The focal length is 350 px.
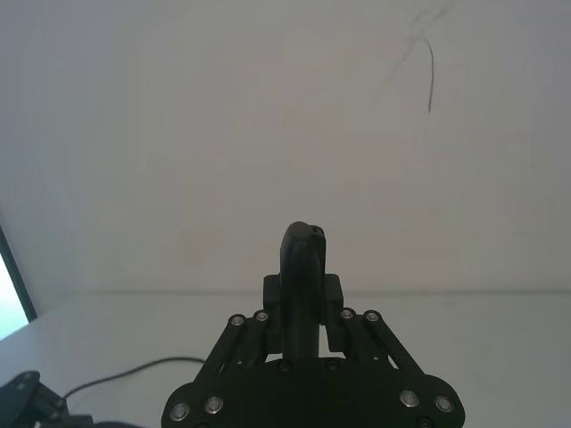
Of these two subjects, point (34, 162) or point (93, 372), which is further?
point (34, 162)

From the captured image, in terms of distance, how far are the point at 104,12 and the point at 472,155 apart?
63.5 centimetres

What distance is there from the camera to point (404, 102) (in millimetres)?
543

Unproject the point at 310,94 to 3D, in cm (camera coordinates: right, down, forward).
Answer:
(3.7, -19.3, 56.1)

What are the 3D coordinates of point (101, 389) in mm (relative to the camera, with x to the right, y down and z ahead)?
(-247, 233, 462)

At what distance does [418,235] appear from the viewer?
0.607 metres

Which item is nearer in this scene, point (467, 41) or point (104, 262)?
point (467, 41)

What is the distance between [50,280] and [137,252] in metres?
0.255

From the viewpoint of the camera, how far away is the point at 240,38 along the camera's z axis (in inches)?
21.63

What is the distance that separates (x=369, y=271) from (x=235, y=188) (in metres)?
0.288

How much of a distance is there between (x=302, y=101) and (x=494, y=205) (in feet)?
1.158

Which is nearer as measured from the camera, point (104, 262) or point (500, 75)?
point (500, 75)

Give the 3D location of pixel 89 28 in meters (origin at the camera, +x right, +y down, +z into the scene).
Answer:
(-0.330, -0.309, 0.579)

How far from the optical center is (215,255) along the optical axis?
696 millimetres

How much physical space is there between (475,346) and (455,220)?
20.9cm

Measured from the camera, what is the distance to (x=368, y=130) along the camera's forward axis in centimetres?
56.4

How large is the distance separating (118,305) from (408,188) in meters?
0.544

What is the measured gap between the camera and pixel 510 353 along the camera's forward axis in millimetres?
441

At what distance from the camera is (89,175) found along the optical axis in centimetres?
67.6

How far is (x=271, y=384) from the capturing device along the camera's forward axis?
10.6 centimetres

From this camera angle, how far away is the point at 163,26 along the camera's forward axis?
559 mm
